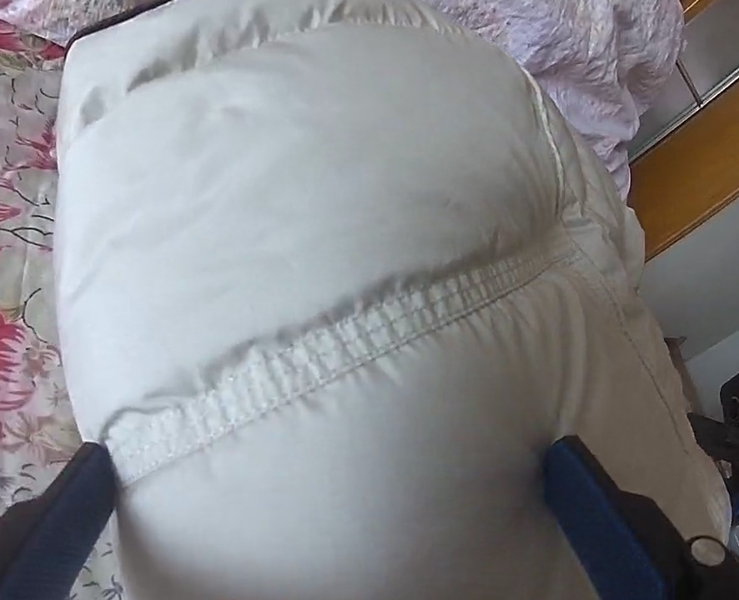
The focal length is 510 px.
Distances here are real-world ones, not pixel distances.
Please give distance of the spot at pixel (377, 343) from the spot at pixel (263, 364).
Answer: 22mm
At what distance from the camera does the spot at pixel (88, 170) appear?
Answer: 104mm
What distance is there between the spot at pixel (39, 178) and the puffy cream jacket seen at (336, 227)?
Answer: 145mm
Please determine how far apart the spot at pixel (152, 56) and the spot at pixel (88, 170) are.
Answer: 32mm
